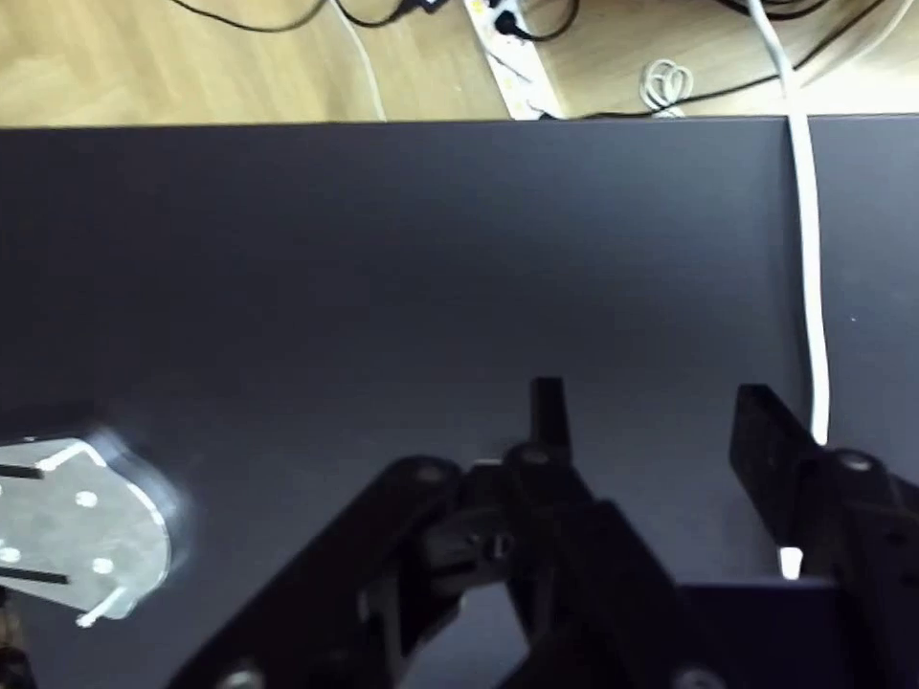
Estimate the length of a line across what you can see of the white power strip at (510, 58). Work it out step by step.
True size ≈ 8.3 cm
Edges: (490, 67), (536, 49)
Size in pixels = sqrt((536 - 490)^2 + (67 - 49)^2) = 49 px
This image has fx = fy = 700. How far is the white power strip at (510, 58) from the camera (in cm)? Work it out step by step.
Depth = focal length * true size / size in pixels = 700 * 8.3 / 49 = 118.6 cm
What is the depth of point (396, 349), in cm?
54.3
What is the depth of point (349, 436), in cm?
57.9
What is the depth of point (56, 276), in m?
0.578
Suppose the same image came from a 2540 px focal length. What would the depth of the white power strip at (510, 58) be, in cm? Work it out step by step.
Depth = focal length * true size / size in pixels = 2540 * 8.3 / 49 = 430.2 cm
